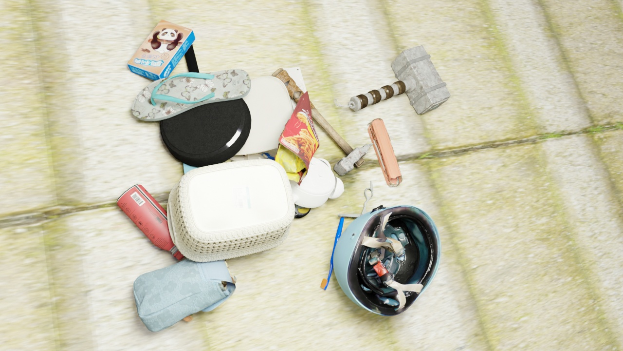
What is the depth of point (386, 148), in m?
1.143
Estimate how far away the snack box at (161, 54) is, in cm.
104.5
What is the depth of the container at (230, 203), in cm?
86.9
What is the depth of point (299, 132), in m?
0.961
